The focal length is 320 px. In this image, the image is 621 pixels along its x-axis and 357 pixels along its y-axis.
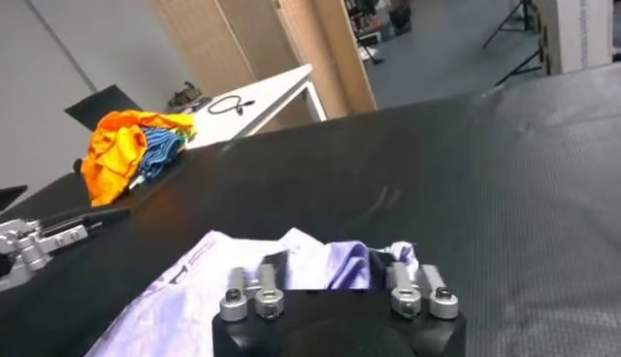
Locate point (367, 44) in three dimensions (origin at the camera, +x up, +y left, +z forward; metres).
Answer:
(2.056, -0.806, 4.684)

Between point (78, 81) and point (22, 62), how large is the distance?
0.41 meters

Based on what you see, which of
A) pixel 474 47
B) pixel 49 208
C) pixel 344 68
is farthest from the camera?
pixel 474 47

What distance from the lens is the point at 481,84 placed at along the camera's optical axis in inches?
90.83

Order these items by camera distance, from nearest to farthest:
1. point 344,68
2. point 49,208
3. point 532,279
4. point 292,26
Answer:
1. point 532,279
2. point 49,208
3. point 292,26
4. point 344,68

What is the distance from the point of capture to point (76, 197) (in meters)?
1.03

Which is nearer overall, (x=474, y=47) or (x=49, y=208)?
(x=49, y=208)

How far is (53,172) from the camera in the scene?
9.751 feet

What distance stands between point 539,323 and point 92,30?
4140mm

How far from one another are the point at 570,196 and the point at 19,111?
3757 mm

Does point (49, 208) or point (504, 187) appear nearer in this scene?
point (504, 187)

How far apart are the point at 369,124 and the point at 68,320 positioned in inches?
20.34

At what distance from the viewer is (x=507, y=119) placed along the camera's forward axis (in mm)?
374

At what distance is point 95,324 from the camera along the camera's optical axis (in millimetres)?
394

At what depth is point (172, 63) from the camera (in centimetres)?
386.5

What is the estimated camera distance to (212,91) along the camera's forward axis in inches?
97.63

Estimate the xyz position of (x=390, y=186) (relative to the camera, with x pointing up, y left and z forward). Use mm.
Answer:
(-3, -89, 366)

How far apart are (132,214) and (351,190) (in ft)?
1.65

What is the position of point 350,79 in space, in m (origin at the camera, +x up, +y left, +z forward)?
(0.757, -0.276, 2.303)

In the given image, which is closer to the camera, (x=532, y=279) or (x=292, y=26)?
(x=532, y=279)

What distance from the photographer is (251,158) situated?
2.059 ft

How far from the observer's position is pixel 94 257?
0.57m

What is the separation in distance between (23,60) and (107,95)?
225.7 cm
